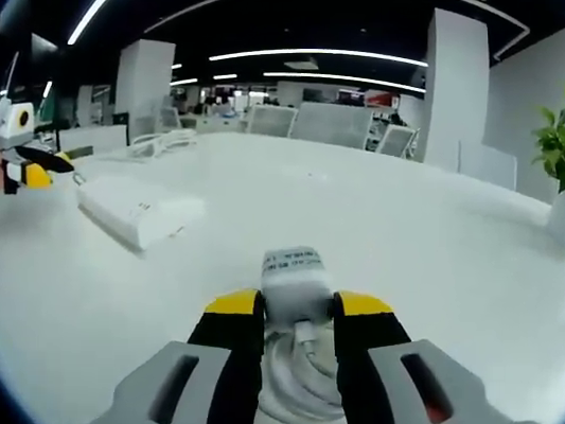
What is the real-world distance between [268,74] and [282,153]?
14.784 feet

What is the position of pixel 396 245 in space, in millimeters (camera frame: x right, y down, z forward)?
(122, 38, 216)

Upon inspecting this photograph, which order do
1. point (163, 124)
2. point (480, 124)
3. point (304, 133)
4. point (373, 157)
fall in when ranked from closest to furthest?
point (373, 157) < point (304, 133) < point (480, 124) < point (163, 124)

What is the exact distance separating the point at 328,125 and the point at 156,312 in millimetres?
1133

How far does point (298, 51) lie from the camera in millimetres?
3580

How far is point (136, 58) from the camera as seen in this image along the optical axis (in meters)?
2.797

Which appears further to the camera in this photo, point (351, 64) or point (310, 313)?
point (351, 64)

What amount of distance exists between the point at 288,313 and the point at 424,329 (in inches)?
3.86

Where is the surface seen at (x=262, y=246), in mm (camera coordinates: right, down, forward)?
(-19, 32, 203)

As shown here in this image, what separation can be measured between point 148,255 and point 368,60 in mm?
4658

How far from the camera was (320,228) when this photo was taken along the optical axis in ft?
0.795

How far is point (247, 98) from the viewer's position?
14.514 feet

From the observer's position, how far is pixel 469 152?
813 mm

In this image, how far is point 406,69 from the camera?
3.172 metres

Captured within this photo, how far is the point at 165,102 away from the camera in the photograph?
3071mm

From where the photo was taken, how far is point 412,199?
36.0cm

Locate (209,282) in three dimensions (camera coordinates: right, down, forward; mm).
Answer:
(-54, 52, 153)

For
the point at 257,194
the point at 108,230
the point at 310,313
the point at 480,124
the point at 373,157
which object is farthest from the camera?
the point at 480,124

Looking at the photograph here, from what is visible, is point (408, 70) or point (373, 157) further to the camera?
point (408, 70)

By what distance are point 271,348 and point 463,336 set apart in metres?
0.132

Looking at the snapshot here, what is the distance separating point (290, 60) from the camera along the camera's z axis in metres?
3.871

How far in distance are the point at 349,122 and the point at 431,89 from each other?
179.4 cm

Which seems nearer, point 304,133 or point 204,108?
point 304,133
